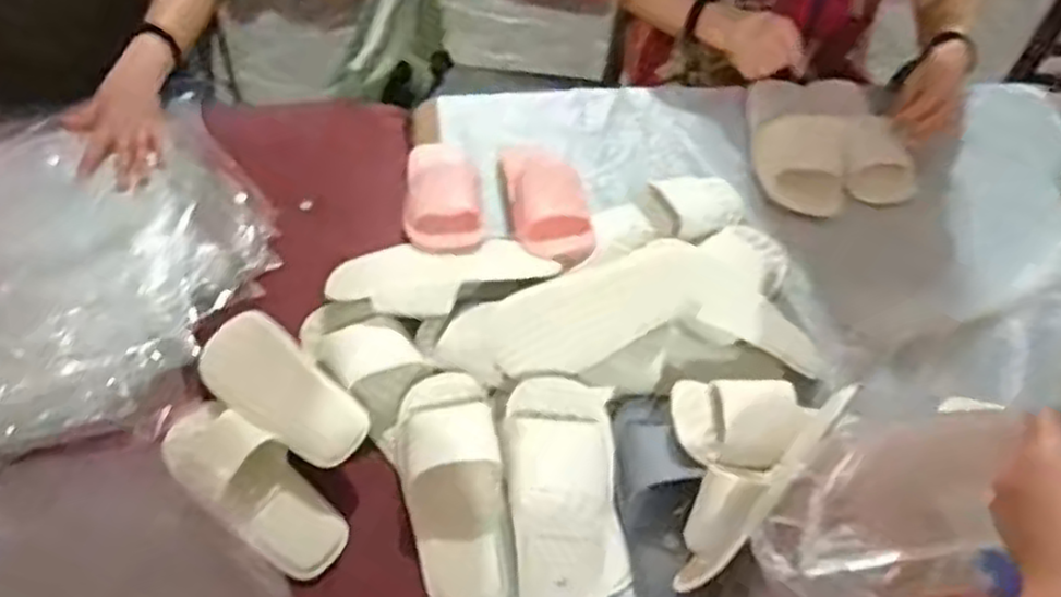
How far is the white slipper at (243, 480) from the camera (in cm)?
79.2
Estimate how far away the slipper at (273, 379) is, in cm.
85.2
